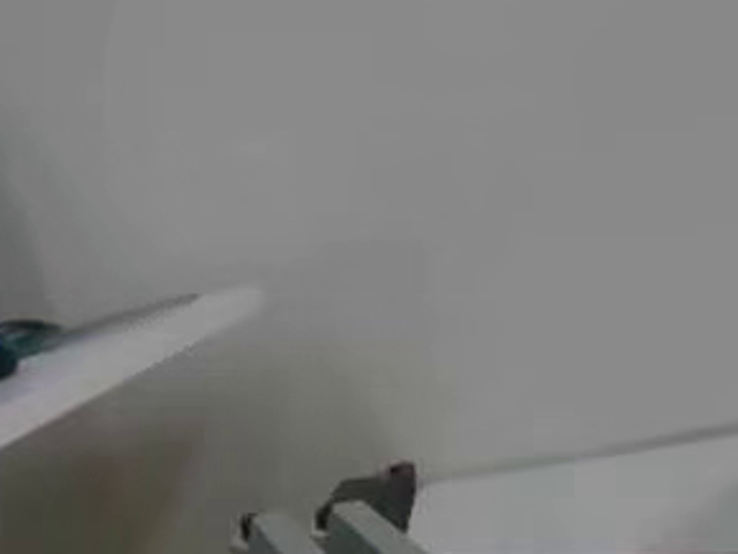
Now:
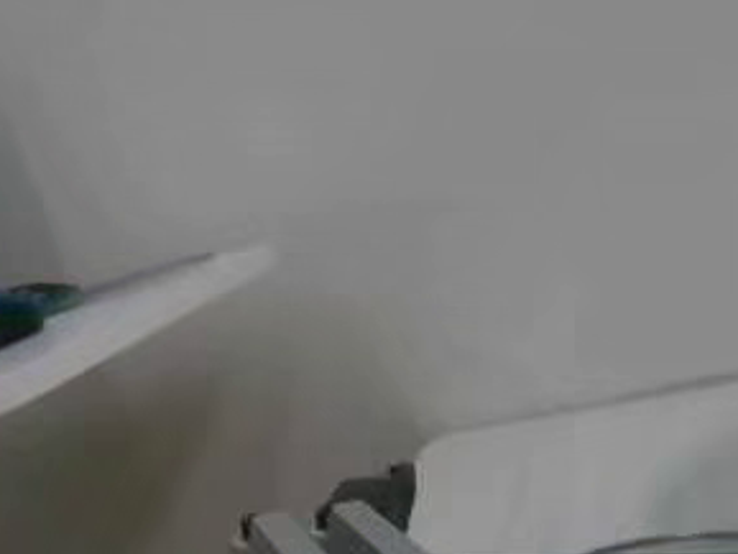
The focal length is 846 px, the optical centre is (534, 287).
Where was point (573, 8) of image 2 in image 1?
[569, 53]
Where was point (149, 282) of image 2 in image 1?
[131, 323]
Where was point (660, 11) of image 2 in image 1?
[656, 57]
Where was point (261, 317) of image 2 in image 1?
[248, 358]
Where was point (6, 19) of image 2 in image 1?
[0, 53]
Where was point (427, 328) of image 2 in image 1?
[417, 372]
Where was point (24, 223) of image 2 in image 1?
[11, 258]
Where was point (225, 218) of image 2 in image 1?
[215, 256]
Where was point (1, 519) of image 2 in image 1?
out of view
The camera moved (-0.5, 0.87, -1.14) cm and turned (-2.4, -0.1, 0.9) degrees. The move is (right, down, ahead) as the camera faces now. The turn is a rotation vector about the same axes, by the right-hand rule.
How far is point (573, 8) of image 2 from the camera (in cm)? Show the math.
In image 1: (569, 53)
Lens distortion: small
Corrected for the turn = (569, 53) rotated by (2.4, 0.1, -0.9) degrees = (567, 14)
Disparity in x = 567 - 573 = -6 px, too small to triangulate
Depth by eye: about 66.8 cm
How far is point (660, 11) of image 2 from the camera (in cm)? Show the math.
In image 1: (656, 57)
Lens distortion: small
Corrected for the turn = (656, 57) rotated by (2.4, 0.1, -0.9) degrees = (655, 16)
Disparity in x = 655 - 660 = -5 px, too small to triangulate
Depth by eye: about 65.7 cm
